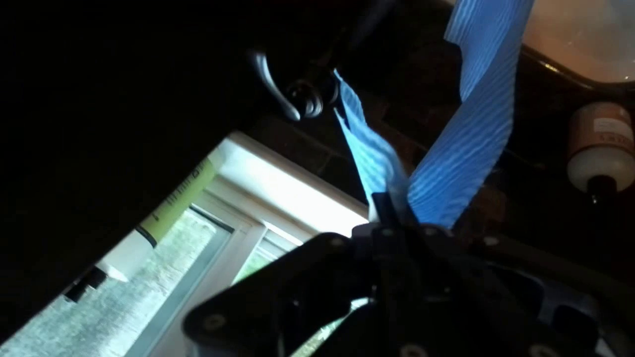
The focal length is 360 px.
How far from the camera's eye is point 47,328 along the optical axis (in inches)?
16.63

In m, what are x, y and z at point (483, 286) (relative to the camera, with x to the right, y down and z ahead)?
(0.041, 0.027, 0.092)

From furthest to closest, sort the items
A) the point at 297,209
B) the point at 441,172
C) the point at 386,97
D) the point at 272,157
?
the point at 386,97 → the point at 297,209 → the point at 272,157 → the point at 441,172

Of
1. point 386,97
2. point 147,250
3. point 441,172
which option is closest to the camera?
point 441,172

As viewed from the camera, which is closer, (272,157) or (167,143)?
(167,143)

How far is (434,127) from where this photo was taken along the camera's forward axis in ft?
1.88

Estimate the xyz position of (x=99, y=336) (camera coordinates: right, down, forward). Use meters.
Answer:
(-0.263, 0.187, 0.434)

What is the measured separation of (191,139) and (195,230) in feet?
0.59

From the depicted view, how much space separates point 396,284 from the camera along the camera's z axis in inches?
3.65

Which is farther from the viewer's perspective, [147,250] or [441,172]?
[147,250]

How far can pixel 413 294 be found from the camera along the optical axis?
0.09 meters

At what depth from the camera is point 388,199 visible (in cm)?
16.0

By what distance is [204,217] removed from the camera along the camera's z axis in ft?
1.68

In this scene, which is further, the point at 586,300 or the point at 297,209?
the point at 297,209

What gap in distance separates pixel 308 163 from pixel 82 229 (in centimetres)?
25.4

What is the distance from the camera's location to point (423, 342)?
0.234ft

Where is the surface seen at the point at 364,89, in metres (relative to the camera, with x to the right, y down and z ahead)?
(0.069, -0.142, 0.574)

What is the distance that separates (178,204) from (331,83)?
21.8 centimetres

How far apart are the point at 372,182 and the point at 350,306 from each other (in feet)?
0.21

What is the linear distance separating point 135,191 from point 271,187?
158mm

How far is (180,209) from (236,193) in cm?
9.8

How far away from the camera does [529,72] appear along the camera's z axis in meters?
0.50

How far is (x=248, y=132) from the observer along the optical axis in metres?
0.46
